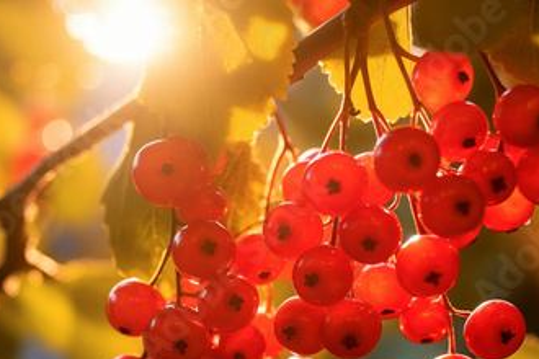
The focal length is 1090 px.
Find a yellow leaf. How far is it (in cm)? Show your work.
Location: (378, 70)
Edges: (368, 119), (391, 15)
Apparent span = √((391 - 368)² + (119 - 15)²) = 107 px
Actual span ≈ 1.5 cm
Distance from the camera = focal length × actual span / apparent span = 1090 × 1.5 / 107 = 15.3 cm
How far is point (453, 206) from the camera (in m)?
0.126
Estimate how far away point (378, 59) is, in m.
0.149
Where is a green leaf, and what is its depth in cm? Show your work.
Location: (134, 211)
Edges: (136, 119), (136, 276)
Apparent span = 276 - 119 = 157 px
Actual span ≈ 2.2 cm
Distance from the camera = focal length × actual span / apparent span = 1090 × 2.2 / 157 = 15.3 cm
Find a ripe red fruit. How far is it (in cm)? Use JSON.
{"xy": [170, 170], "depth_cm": 13.0}
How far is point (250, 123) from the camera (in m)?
0.132
